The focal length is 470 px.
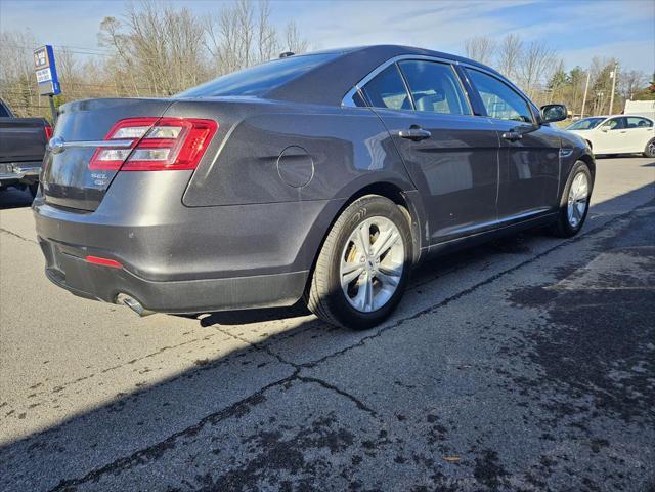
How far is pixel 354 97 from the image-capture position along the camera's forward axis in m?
2.68

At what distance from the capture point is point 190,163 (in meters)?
2.01

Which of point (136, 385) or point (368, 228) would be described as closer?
point (136, 385)

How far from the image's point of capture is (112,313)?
323 centimetres

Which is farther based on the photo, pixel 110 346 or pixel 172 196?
pixel 110 346

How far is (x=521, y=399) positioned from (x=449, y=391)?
301 mm

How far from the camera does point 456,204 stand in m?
3.24

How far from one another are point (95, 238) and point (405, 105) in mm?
1968

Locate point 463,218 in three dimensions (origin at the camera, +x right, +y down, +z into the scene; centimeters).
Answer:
(95, -19, 332)

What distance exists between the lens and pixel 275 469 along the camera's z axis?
169 centimetres

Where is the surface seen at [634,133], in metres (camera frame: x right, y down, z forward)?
(10.75, -3.93, 16.61)

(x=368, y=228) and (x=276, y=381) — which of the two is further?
(x=368, y=228)

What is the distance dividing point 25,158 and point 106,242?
671cm

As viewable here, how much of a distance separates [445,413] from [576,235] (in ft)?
13.0

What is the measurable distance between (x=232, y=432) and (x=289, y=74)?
6.28 ft

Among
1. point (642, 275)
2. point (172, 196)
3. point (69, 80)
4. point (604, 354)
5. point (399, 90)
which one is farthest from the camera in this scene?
point (69, 80)

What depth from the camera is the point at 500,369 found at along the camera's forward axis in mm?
2303

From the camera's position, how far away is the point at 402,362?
2.40 m

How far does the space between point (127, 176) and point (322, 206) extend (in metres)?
0.91

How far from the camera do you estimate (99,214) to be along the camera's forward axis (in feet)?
6.97

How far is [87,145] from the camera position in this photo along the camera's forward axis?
2238 mm

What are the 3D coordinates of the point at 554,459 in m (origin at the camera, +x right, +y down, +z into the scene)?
(0.81, 0.76, 1.69)

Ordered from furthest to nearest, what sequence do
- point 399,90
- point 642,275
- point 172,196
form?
point 642,275
point 399,90
point 172,196
